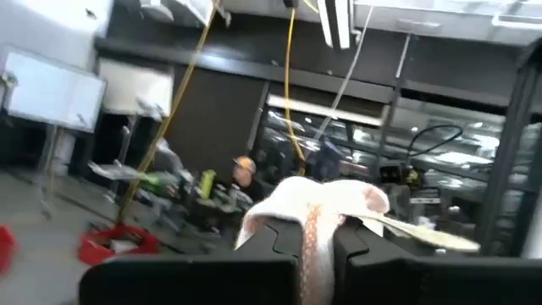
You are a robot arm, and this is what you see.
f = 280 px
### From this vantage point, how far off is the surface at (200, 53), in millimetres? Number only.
3600

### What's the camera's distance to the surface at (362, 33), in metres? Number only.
2.984

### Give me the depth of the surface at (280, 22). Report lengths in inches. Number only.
132.1

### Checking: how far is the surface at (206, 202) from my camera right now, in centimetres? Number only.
233.3

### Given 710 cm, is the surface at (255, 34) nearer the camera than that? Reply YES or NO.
YES

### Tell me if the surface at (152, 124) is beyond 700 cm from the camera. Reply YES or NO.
NO

